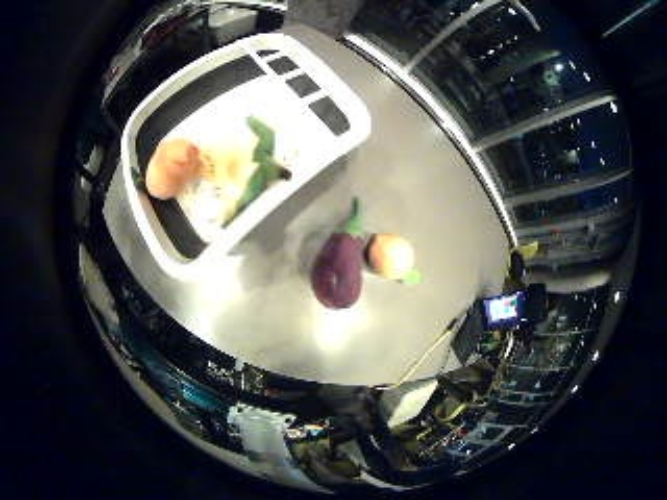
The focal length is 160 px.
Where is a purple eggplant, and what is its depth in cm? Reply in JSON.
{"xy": [338, 263], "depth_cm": 23.4}
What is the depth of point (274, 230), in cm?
26.8
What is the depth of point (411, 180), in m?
0.443
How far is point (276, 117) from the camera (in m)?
0.225
